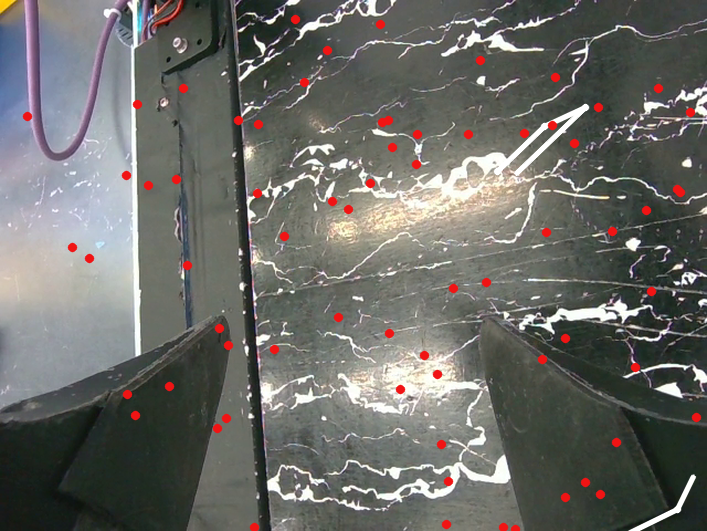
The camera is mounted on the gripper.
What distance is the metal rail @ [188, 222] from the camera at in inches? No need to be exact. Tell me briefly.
15 in from the camera.

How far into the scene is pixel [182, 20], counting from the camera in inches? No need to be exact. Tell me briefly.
16 in from the camera.

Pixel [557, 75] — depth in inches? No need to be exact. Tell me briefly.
Approximately 10 in.

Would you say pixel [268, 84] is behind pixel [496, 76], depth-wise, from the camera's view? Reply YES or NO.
YES.

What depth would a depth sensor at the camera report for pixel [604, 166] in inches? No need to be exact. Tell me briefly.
About 9 in.

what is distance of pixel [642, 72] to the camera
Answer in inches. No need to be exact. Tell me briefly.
9 in from the camera.

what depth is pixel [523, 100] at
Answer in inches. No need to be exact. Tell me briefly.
Depth: 10 in.

